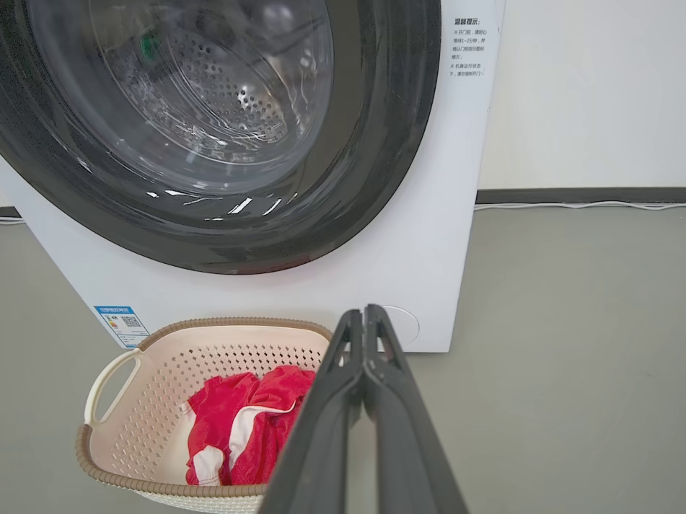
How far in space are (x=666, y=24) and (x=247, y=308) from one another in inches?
32.73

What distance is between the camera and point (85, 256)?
0.49 m

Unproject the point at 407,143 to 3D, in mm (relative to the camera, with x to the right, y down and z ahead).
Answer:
(62, -108, 336)

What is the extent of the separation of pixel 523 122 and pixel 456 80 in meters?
0.46

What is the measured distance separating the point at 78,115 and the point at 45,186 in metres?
0.09

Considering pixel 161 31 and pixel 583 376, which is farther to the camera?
pixel 583 376

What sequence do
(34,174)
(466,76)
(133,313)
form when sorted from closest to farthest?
1. (466,76)
2. (34,174)
3. (133,313)

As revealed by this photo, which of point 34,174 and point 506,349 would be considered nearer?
point 34,174

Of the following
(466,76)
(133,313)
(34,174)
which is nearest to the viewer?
(466,76)

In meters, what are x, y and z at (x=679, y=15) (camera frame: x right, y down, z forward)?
(0.562, -0.405, 0.534)

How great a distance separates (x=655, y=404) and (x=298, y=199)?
582 mm

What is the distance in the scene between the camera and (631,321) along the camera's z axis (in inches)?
23.11

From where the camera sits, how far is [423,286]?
18.55 inches

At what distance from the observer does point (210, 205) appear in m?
0.43

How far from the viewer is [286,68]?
0.36 meters

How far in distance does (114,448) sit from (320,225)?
333 mm

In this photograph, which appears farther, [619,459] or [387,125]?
[619,459]

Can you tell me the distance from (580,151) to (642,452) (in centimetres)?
55.7

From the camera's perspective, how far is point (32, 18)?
0.34 metres

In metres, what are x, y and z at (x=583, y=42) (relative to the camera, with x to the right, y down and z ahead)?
(0.416, -0.372, 0.581)

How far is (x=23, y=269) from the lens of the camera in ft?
2.89

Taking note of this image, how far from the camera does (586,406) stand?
0.49m

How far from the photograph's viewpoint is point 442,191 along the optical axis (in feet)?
1.25
